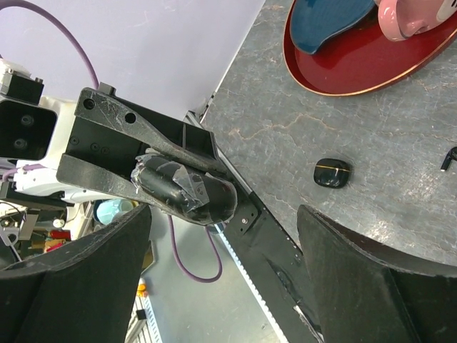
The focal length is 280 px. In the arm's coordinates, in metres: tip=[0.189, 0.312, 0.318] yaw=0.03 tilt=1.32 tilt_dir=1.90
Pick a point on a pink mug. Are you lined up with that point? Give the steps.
Pink mug: pixel (403, 18)
Going straight down, the gripper lands at: (223, 211)
Gap right in the picture ≈ 0.066 m
Gap up in the picture ≈ 0.235 m
Picture right, in the arm's axes = (cos(yaw), sin(yaw)) = (cos(0.03), sin(0.03)) = (1.000, 0.030)
Picture up, in the arm's axes = (-sin(yaw), cos(yaw)) = (-0.030, 1.000)
Move = gap right × picture right + gap up × picture up = 0.066 × (1.000, 0.030) + 0.235 × (-0.030, 1.000) = (0.059, 0.237) m
Target = tip + move = (0.189, 0.312) + (0.059, 0.237) = (0.248, 0.549) m
Length of the move = √(0.059² + 0.237²) = 0.244 m
Lined up (within 0.02 m)? 0.244 ≥ 0.02, so no
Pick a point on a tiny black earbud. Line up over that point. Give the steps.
Tiny black earbud: pixel (451, 156)
Going straight down, the gripper lands at: (223, 211)
Gap right in the picture ≈ 0.064 m
Gap up in the picture ≈ 0.089 m
Picture right, in the arm's axes = (cos(yaw), sin(yaw)) = (cos(0.03), sin(0.03)) = (1.000, 0.030)
Picture up, in the arm's axes = (-sin(yaw), cos(yaw)) = (-0.030, 1.000)
Move = gap right × picture right + gap up × picture up = 0.064 × (1.000, 0.030) + 0.089 × (-0.030, 1.000) = (0.061, 0.091) m
Target = tip + move = (0.189, 0.312) + (0.061, 0.091) = (0.250, 0.403) m
Length of the move = √(0.061² + 0.091²) = 0.110 m
Already lined up (within 0.02 m)? 0.110 ≥ 0.02, so no
